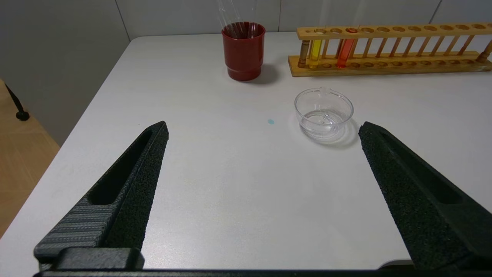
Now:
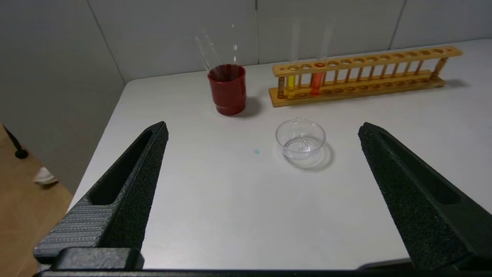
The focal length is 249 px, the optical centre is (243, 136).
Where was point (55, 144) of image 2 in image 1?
[53, 102]
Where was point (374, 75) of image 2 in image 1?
[411, 51]
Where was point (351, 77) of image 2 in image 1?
[384, 52]
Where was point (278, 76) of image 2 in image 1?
[302, 39]
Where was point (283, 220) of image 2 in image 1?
[296, 199]
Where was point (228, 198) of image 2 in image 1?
[235, 169]
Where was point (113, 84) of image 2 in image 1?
[118, 41]
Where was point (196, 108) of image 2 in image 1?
[205, 71]
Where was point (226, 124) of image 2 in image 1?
[238, 91]
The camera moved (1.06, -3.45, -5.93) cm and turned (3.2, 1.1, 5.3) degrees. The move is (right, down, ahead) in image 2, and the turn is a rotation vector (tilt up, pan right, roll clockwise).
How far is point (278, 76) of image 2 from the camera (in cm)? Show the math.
Same point in image 1: (302, 39)
Lens distortion: small
Without the rotation = (302, 39) rotated by (-3.2, -1.1, -5.3) degrees = (287, 50)
Parallax in y = 50 − 76 = -26 px
Pixels from centre = 50 − 136 = -86 px
Depth = (focal length × move down − pixels from centre × move ahead) / parallax = (249 × (-3.45) − (-86) × (-5.93)) / (-26) = (-859.05 − 509.98) / (-26) = -1369.03 / (-26) = 52.7 cm
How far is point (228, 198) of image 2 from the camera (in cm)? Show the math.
Same point in image 1: (235, 169)
Lens distortion: small
Without the rotation = (235, 169) rotated by (-3.2, -1.1, -5.3) degrees = (234, 184)
Parallax in y = 184 − 198 = -14 px
Pixels from centre = 184 − 136 = 48 px
Depth = (focal length × move down − pixels from centre × move ahead) / parallax = (249 × (-3.45) − 48 × (-5.93)) / (-14) = (-859.05 − (-284.64)) / (-14) = -574.41 / (-14) = 41.0 cm
